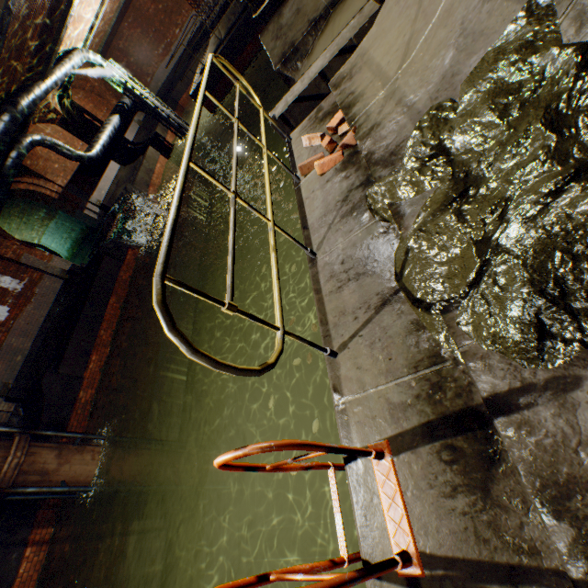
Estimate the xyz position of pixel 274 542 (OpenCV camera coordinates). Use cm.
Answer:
(-51, 636, 752)

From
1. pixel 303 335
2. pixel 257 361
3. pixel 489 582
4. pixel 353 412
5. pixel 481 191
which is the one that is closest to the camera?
pixel 489 582

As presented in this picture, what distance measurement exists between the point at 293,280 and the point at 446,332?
10.1 m

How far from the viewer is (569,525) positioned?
998 millimetres

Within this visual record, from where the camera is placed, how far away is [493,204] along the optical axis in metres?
1.51

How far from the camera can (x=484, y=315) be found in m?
1.33

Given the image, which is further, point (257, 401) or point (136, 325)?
point (136, 325)

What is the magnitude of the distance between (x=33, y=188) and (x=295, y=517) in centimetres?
1709

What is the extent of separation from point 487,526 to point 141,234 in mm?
15824

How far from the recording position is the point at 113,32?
20641 millimetres

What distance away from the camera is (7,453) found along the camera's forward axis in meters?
6.07

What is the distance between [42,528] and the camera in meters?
7.24

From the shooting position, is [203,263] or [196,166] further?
[203,263]

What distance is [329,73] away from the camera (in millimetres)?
3648

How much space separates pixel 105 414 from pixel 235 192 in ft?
33.6

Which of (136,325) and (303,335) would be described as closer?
(303,335)

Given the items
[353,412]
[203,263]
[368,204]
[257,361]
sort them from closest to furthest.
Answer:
[353,412], [368,204], [257,361], [203,263]

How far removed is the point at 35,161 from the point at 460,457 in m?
19.0

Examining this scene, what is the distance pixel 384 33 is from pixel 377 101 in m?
0.96

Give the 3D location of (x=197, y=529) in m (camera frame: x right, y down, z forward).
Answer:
(-2.92, 7.16, 8.94)

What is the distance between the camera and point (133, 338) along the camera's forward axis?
1125cm

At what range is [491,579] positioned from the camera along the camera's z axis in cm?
115

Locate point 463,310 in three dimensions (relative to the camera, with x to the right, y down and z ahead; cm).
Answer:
(84, 8, 145)
